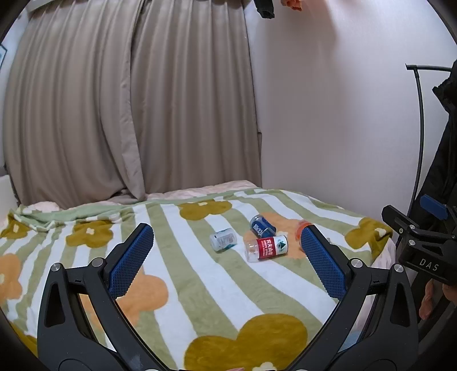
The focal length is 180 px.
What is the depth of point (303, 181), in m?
1.067
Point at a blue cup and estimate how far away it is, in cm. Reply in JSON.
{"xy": [262, 226], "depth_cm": 58.6}
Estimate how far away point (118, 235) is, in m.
0.591
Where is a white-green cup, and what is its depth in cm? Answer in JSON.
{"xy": [223, 239], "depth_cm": 53.6}
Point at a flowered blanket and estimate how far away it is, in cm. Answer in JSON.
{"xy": [200, 285], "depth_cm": 37.8}
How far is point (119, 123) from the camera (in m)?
0.799
